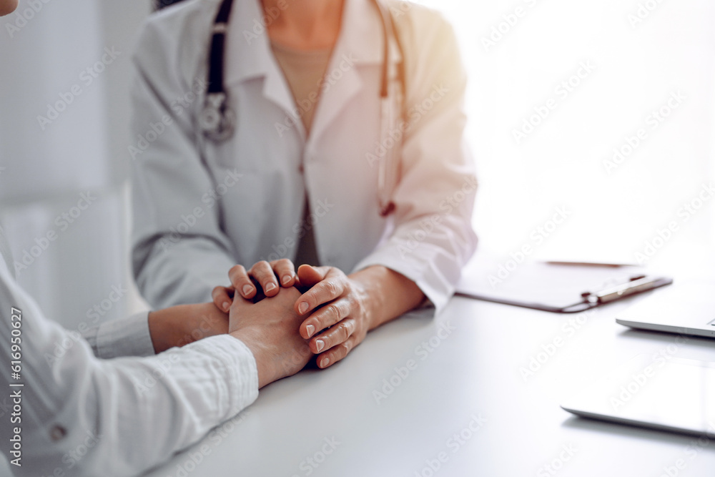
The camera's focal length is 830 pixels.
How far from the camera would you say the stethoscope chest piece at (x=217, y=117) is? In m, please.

1.187m

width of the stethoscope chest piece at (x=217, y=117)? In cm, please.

5.2cm

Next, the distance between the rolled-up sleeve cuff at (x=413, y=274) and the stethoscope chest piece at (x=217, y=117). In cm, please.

39.1cm

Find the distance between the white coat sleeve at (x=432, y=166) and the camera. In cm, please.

114.7cm

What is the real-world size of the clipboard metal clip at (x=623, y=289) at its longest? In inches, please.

4.0in

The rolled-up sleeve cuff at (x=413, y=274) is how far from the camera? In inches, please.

39.5in

